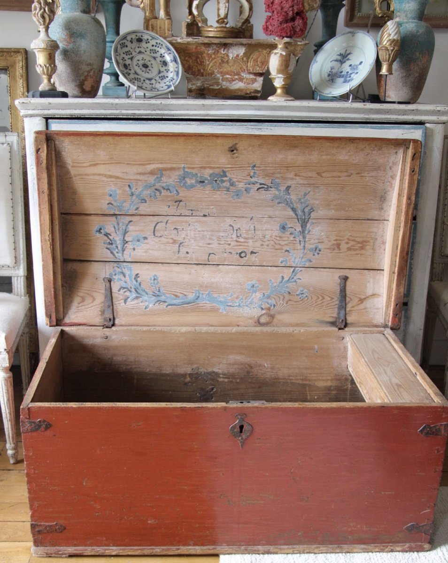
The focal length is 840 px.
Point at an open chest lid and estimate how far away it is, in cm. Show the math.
Pixel: (223, 230)
Opposite edges: (40, 227), (409, 230)
Apparent span = sqrt((409 - 40)^2 + (230 - 227)^2) = 369 px
Real span: about 105.1 cm
Depth = focal length * real span / apparent span = 840 * 105.1 / 369 = 239.3 cm
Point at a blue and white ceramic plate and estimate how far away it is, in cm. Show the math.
Pixel: (146, 62)
Opposite edges: (116, 39), (175, 84)
Apparent span = sqrt((175 - 116)^2 + (84 - 39)^2) = 74 px
Real span: about 21.9 cm
Depth = focal length * real span / apparent span = 840 * 21.9 / 74 = 248.6 cm
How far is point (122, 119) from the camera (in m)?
2.35
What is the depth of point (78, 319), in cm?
243.3
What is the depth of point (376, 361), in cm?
228.3
